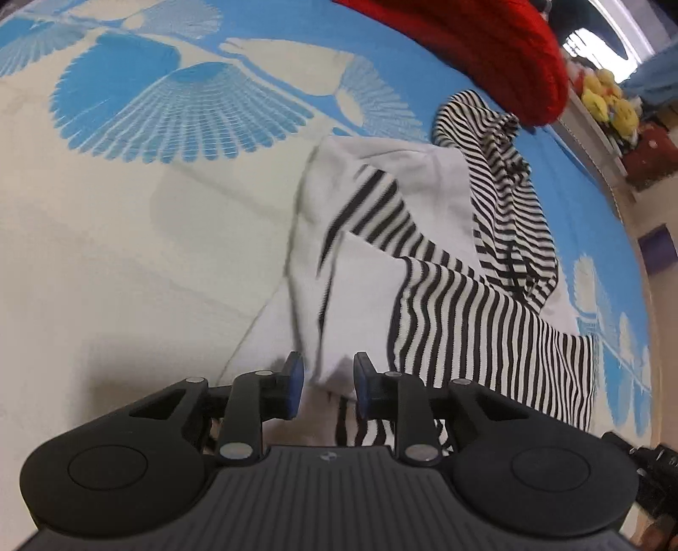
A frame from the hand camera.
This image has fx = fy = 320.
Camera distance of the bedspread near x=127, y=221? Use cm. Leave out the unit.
16.8
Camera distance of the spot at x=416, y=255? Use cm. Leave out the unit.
25.3
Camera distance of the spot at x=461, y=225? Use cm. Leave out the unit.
29.2
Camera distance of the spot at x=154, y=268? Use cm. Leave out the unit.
16.7
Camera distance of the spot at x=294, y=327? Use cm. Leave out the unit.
19.3
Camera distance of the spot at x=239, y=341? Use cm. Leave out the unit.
17.8
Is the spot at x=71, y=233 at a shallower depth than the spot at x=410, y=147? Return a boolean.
true
